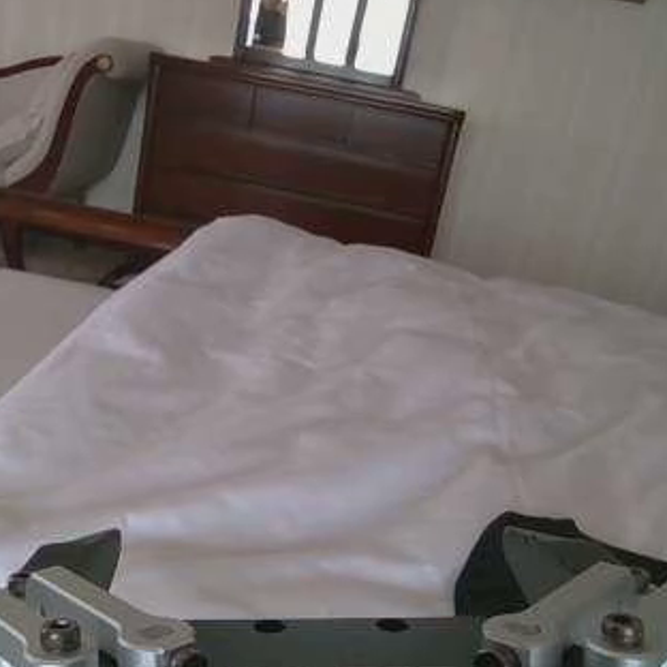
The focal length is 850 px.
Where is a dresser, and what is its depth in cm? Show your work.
Pixel: (343, 161)
Opposite edges: (144, 132), (447, 173)
Size in the image = √((447 − 144)² + (173 − 132)²) = 306 px
Physical size ≈ 113.6 cm
Distance = focal length × physical size ÷ size in the image = 850 × 113.6 ÷ 306 = 315.6 cm
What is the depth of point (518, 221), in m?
3.587
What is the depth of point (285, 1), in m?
3.387
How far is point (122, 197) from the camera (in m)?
3.640
